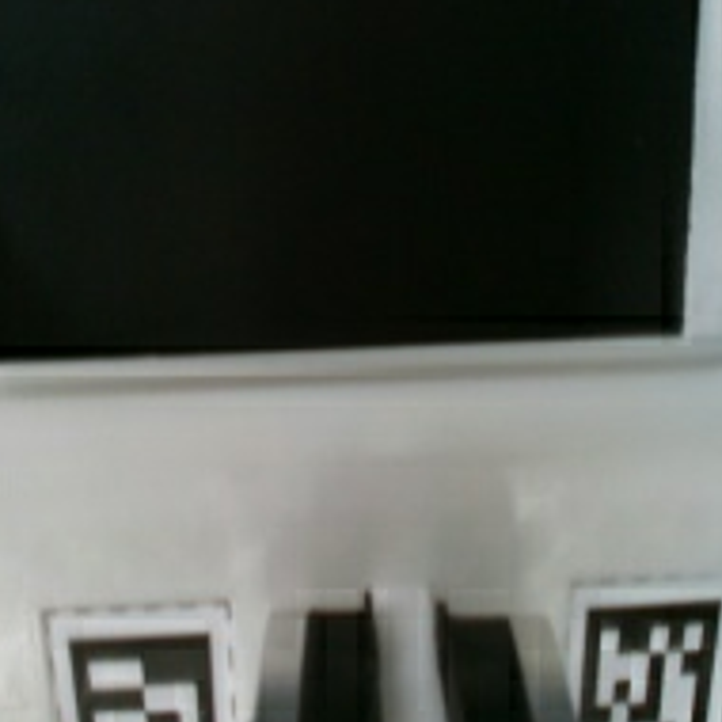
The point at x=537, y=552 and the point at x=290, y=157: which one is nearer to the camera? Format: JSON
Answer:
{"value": "point at x=537, y=552"}
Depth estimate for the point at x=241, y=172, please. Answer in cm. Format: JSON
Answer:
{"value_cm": 13.9}
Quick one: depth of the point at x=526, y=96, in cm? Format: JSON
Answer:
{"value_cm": 13.5}
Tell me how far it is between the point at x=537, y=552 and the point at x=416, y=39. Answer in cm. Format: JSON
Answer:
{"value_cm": 6.7}
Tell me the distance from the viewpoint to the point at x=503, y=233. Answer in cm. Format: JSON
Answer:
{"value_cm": 14.0}
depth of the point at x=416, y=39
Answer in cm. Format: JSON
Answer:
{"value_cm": 13.3}
